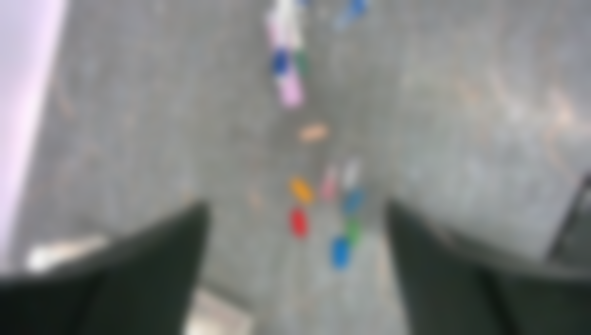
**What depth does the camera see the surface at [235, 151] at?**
395 mm

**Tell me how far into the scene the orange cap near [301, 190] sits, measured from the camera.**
371 mm

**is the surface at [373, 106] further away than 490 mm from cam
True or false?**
False

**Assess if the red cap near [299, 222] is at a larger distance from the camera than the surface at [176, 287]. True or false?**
True

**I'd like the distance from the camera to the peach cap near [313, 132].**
362 mm

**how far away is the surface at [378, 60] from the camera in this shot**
350 mm

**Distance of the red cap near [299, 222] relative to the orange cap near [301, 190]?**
40 mm

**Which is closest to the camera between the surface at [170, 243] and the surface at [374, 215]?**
The surface at [170, 243]

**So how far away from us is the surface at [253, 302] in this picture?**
403 mm

